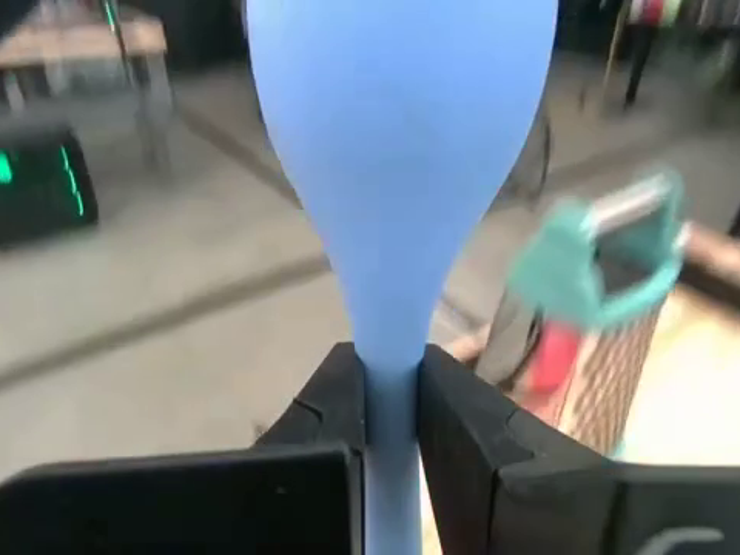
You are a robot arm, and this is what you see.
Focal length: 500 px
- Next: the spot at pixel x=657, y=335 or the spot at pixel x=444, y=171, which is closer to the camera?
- the spot at pixel x=444, y=171
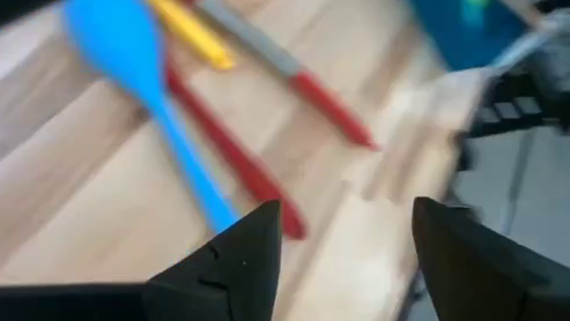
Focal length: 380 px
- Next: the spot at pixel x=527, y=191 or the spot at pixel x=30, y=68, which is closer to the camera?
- the spot at pixel x=30, y=68
